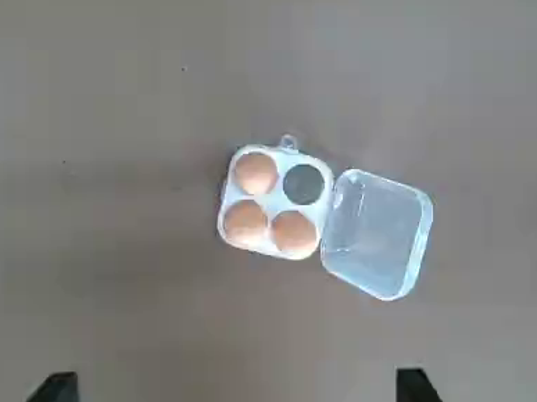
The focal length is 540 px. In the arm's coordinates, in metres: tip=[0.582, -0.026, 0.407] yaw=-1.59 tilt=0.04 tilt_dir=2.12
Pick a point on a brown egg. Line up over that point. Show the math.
Brown egg: at (257, 175)
Spot straight below the gripper: (279, 189)
Gap right in the picture ≈ -0.020 m
Gap up in the picture ≈ 0.016 m
Picture right, in the arm's axes = (cos(yaw), sin(yaw)) = (cos(-1.59), sin(-1.59)) = (-0.019, -1.000)
Picture up, in the arm's axes = (-sin(yaw), cos(yaw)) = (1.000, -0.019)
Move = gap right × picture right + gap up × picture up = -0.020 × (-0.019, -1.000) + 0.016 × (1.000, -0.019) = (0.016, 0.020) m
Target = tip + move = (0.582, -0.026) + (0.016, 0.020) = (0.598, -0.006) m
Length of the move = √(0.016² + 0.020²) = 0.026 m
Lined up before moving (within 0.02 m)? 0.026 ≥ 0.02, so no
